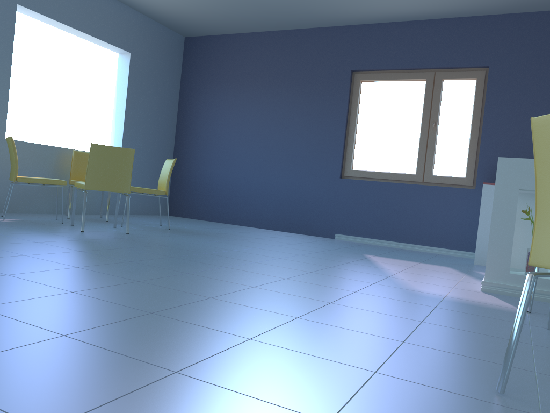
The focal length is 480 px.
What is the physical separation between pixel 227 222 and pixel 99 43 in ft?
8.64

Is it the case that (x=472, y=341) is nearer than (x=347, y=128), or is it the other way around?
(x=472, y=341)

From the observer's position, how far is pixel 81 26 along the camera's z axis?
513cm

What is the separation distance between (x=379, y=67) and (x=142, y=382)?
16.3ft

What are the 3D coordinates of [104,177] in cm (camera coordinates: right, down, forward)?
(-137, -23, 382)

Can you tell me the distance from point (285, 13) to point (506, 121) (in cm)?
265

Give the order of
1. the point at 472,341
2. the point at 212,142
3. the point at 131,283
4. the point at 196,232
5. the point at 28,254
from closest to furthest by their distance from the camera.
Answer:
the point at 472,341, the point at 131,283, the point at 28,254, the point at 196,232, the point at 212,142

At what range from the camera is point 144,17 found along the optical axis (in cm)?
593

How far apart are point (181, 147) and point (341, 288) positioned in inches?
184

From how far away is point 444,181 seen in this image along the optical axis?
16.7ft

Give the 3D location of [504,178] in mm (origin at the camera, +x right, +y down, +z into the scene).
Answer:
(1348, -162, 2797)

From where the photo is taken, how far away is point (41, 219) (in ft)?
14.4

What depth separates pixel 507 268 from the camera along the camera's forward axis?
2.78 m

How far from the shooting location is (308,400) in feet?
3.44

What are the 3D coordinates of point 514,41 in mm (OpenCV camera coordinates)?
(2402, -1649, 4771)

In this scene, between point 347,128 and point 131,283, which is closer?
point 131,283

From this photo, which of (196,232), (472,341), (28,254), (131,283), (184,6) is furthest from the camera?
(184,6)

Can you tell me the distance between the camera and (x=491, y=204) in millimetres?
4286

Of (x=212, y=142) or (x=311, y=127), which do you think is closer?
(x=311, y=127)

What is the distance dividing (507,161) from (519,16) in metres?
2.78

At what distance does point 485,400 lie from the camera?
1.15 m

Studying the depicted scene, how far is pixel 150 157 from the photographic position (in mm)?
6276

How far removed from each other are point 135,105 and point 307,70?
2.18m
